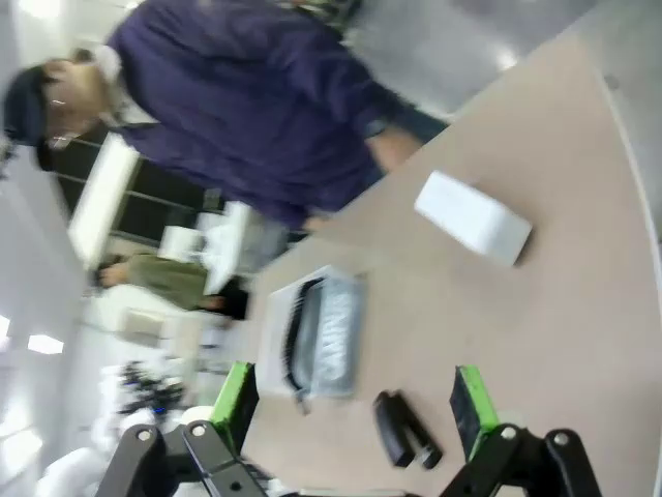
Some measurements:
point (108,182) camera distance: 3.597 meters
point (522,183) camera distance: 0.386 meters
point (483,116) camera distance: 0.470 meters
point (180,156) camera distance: 0.751 meters
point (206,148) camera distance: 0.726 meters
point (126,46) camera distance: 0.559 meters
